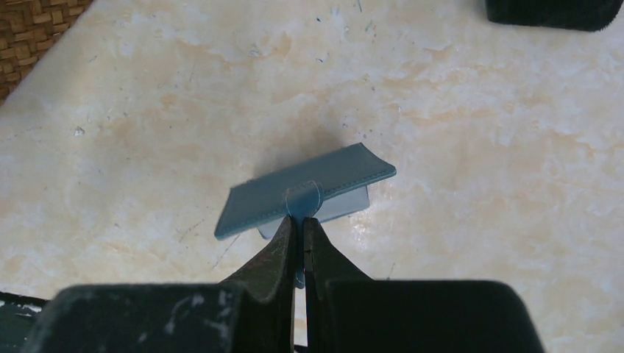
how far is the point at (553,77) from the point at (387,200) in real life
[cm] approx 18.9 cm
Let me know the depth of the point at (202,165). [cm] The depth is 28.9 cm.
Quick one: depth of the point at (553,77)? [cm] 28.9 cm.
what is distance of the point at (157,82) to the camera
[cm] The point at (157,82) sits about 27.7 cm away.
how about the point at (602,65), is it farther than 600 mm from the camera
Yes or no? no
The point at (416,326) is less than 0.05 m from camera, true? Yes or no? yes
